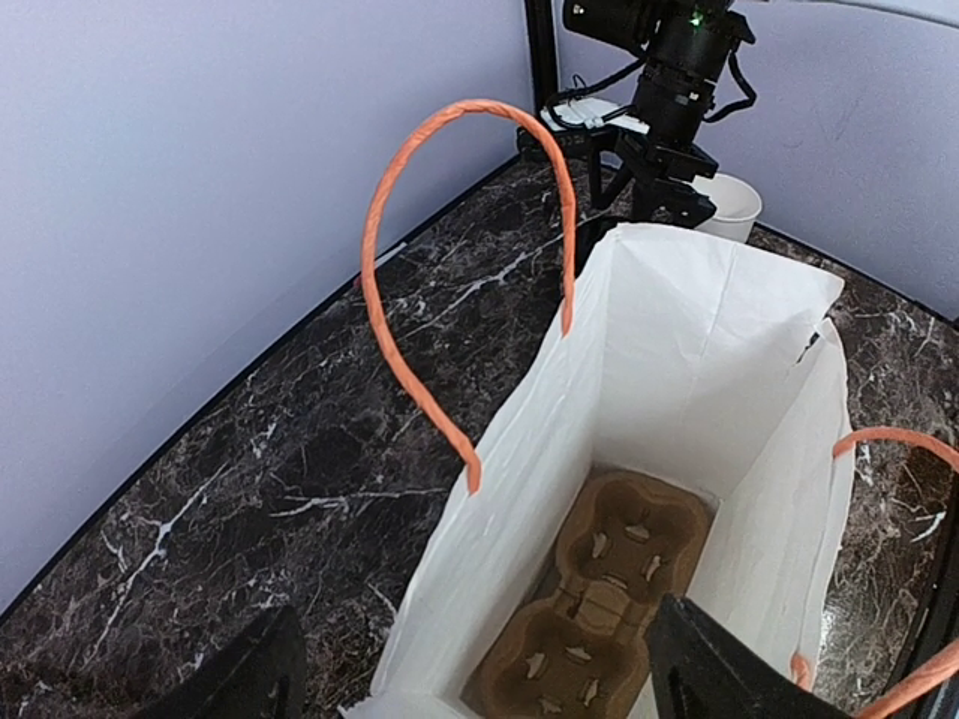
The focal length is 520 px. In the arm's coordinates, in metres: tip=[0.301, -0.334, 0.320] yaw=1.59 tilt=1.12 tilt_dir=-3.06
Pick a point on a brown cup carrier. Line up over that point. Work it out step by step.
Brown cup carrier: pixel (567, 658)
Where the gripper would land: (530, 695)
Error right in the picture ≈ 0.029 m
Error up in the picture ≈ 0.027 m
Picture right, in the arm's axes = (cos(yaw), sin(yaw)) = (cos(1.59), sin(1.59)) = (-0.019, 1.000)
Picture up, in the arm's axes = (-sin(yaw), cos(yaw)) = (-1.000, -0.019)
Move = error right · picture right + error up · picture up = 0.029 · (-0.019, 1.000) + 0.027 · (-1.000, -0.019) = (-0.028, 0.028) m
Goal = tip + move = (0.301, -0.334) + (-0.028, 0.028) = (0.273, -0.306) m
Distance to move = √((-0.028)² + 0.028²) = 0.040 m
Already lined up (within 0.02 m)? 0.040 ≥ 0.02, so no
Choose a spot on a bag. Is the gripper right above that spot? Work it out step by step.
Bag: pixel (687, 367)
Where the gripper would land: (530, 695)
Error right in the picture ≈ 0.100 m
Error up in the picture ≈ 0.144 m
Picture right, in the arm's axes = (cos(yaw), sin(yaw)) = (cos(1.59), sin(1.59)) = (-0.019, 1.000)
Picture up, in the arm's axes = (-sin(yaw), cos(yaw)) = (-1.000, -0.019)
Move = error right · picture right + error up · picture up = 0.100 · (-0.019, 1.000) + 0.144 · (-1.000, -0.019) = (-0.146, 0.097) m
Goal = tip + move = (0.301, -0.334) + (-0.146, 0.097) = (0.155, -0.237) m
Distance to move = √((-0.146)² + 0.097²) = 0.175 m
Lined up (within 0.02 m)? 0.175 ≥ 0.02, so no
